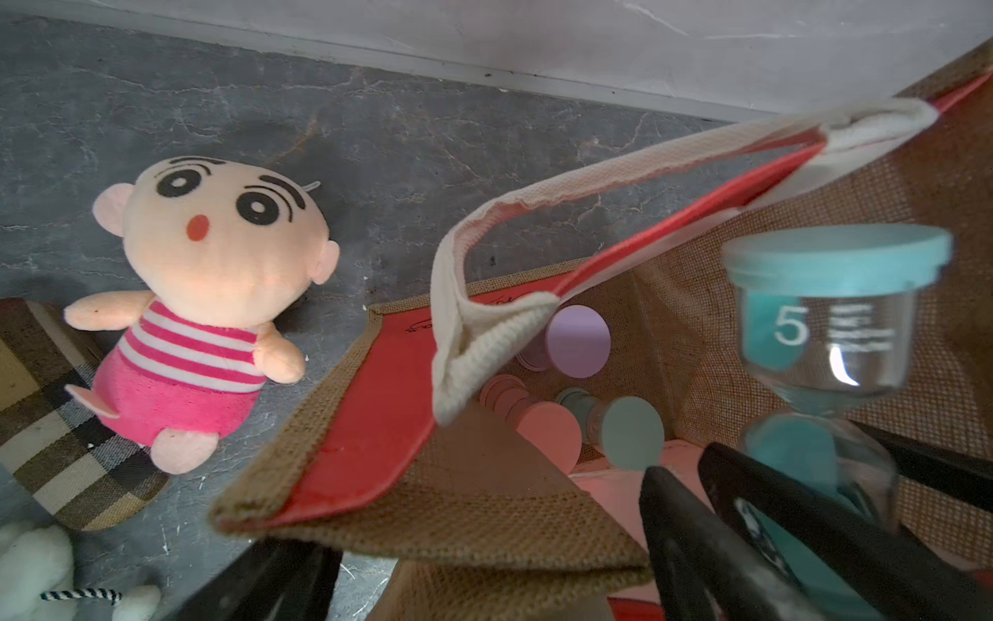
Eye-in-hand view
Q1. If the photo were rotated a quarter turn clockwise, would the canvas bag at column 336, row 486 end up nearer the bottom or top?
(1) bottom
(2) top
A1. 2

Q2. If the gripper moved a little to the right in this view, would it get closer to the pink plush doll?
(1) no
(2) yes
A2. 1

